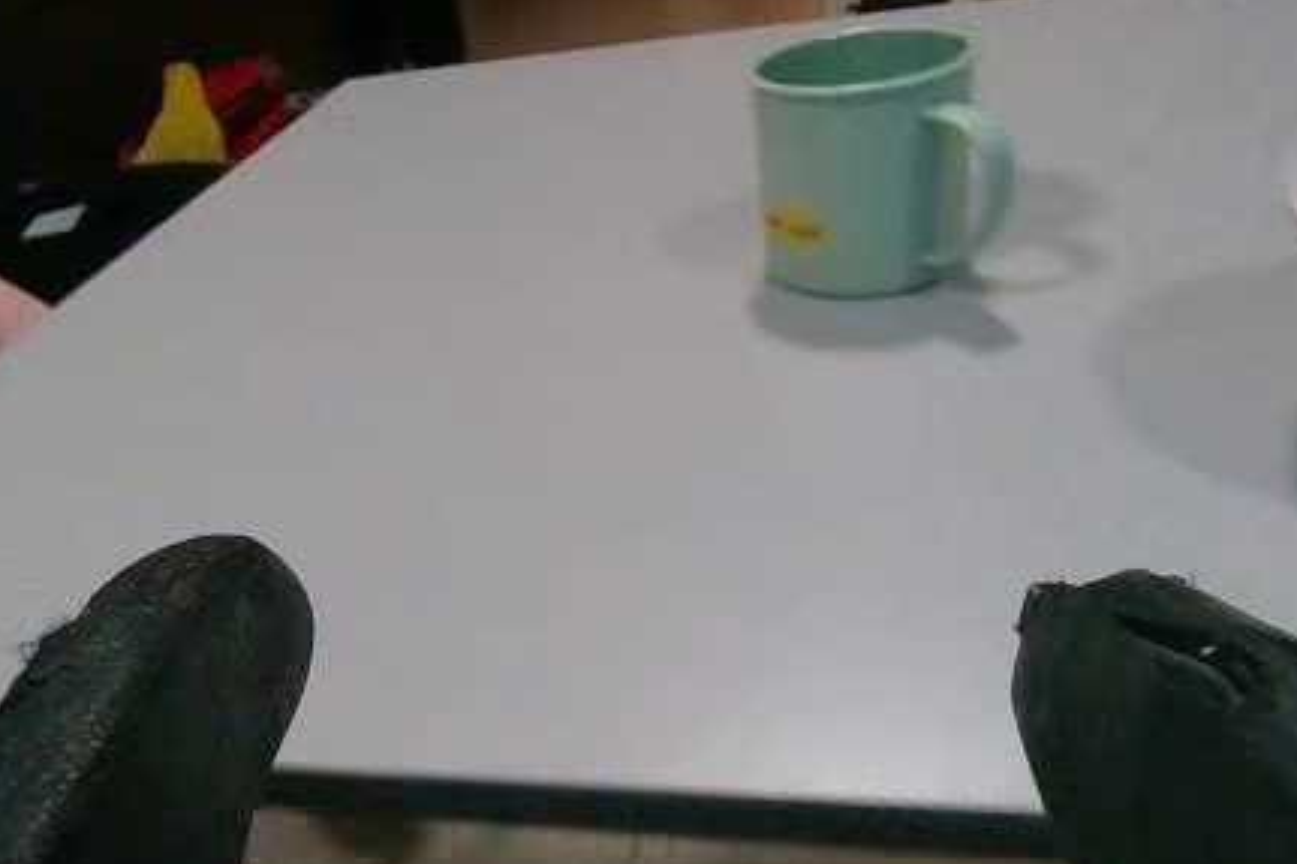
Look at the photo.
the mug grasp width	0.085 metres
